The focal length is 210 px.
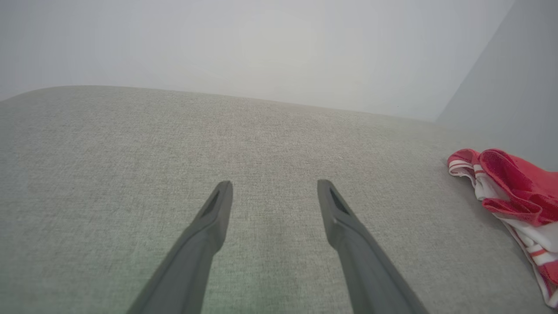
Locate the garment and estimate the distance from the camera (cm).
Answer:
[514,191], 19.1 cm

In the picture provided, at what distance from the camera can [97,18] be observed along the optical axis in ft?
1.390

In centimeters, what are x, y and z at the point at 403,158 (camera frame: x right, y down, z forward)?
(16.1, 1.1, 27.0)

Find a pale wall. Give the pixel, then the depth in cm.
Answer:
(261, 44), 49.6 cm

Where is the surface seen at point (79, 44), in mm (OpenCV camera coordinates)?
(-428, -228, 445)

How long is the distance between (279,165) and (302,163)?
0.085ft

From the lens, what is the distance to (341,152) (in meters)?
0.256

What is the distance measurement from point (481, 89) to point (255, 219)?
0.841 metres

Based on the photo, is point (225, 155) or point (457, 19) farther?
point (457, 19)

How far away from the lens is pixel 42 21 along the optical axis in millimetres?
409

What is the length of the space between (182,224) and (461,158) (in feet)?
1.044

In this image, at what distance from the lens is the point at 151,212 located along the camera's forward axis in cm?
16.2

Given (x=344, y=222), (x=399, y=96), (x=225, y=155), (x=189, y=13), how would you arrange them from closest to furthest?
(x=344, y=222) → (x=225, y=155) → (x=189, y=13) → (x=399, y=96)

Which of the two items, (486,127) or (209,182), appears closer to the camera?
(209,182)

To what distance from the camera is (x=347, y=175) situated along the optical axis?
225 mm

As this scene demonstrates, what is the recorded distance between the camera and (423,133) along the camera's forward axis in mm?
346

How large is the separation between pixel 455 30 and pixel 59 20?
92.1 cm

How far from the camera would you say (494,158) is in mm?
210

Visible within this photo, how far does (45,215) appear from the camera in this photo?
0.148 m
